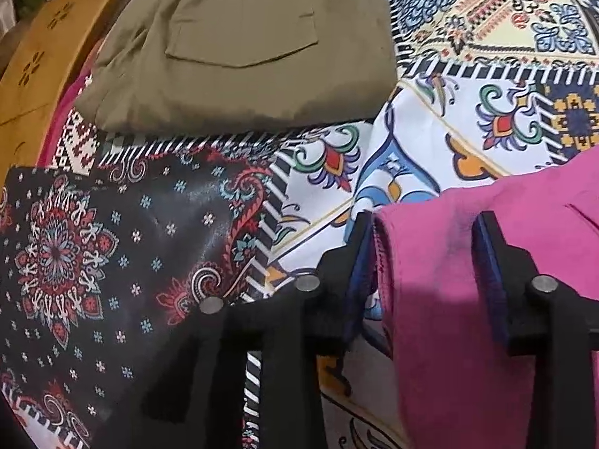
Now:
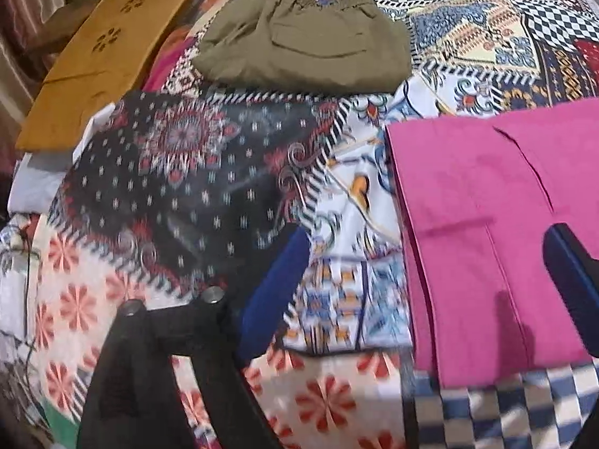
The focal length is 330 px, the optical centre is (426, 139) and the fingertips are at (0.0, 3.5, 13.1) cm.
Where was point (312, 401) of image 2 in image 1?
out of view
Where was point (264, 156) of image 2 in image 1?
[156, 296]
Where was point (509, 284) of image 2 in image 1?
out of view
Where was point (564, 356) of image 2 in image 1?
out of view
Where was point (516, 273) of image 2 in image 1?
out of view
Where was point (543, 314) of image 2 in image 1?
out of view
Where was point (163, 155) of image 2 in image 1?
[41, 293]
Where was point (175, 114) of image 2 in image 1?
[45, 213]
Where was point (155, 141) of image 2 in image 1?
[34, 263]
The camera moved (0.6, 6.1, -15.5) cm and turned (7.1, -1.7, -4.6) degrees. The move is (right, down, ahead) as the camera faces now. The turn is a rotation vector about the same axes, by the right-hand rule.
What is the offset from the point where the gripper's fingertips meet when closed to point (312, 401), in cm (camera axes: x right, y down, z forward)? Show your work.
Match in image 1: out of view, so can't triangulate
Depth by eye ≈ 14.2 cm
Right of the camera ≈ -6.8 cm
Down from the camera ≈ 15.8 cm
Offset = (right, down, depth) - fingertips = (-6.8, 15.8, 14.2) - (0.0, 3.5, 13.1) = (-6.8, 12.3, 1.1) cm
Between the fingers? no
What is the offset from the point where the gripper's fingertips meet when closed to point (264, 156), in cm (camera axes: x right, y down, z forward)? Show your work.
Match in image 1: (156, 296)
Lens distortion: too large to triangulate
Depth by eye ≈ 25.1 cm
Right of the camera ≈ -13.5 cm
Down from the camera ≈ 1.4 cm
Offset = (right, down, depth) - fingertips = (-13.5, 1.4, 25.1) - (0.0, 3.5, 13.1) = (-13.5, -2.1, 12.0) cm
Between the fingers? no
